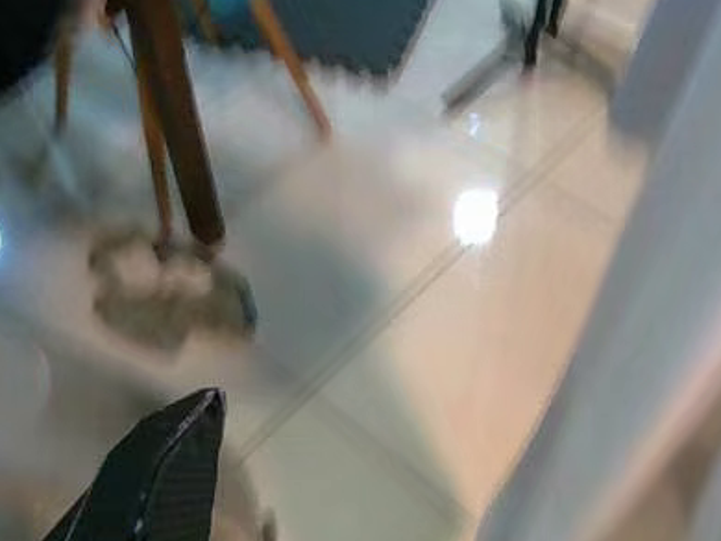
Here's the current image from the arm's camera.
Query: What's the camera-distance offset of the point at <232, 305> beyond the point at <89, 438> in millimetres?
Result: 718
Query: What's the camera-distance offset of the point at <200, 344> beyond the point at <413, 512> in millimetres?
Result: 184
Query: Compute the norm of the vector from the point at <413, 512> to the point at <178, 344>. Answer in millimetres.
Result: 417
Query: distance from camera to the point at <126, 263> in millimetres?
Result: 1150
